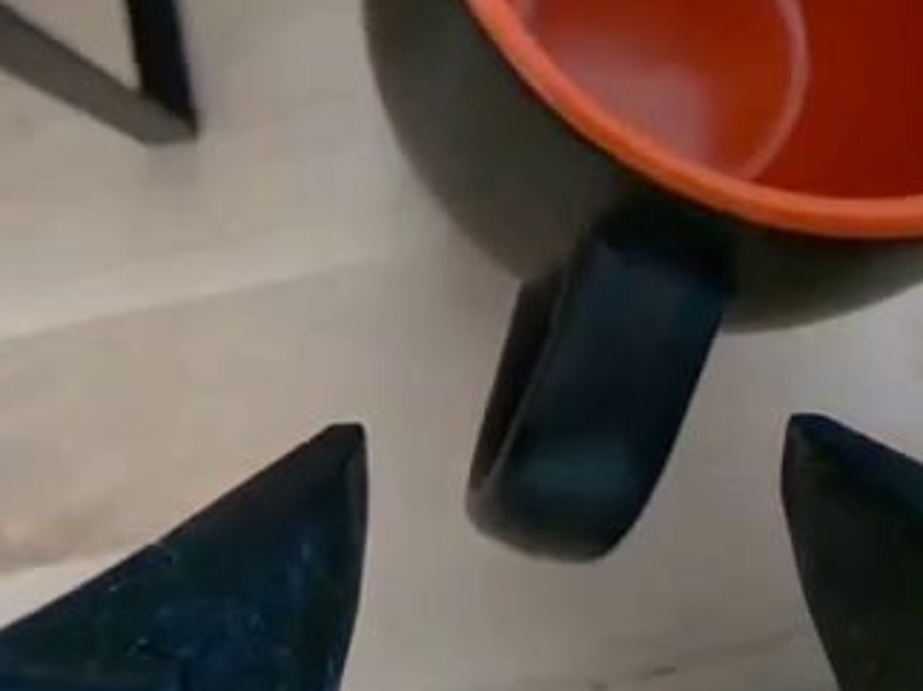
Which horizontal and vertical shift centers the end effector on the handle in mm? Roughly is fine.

3 to the right, then 19 up

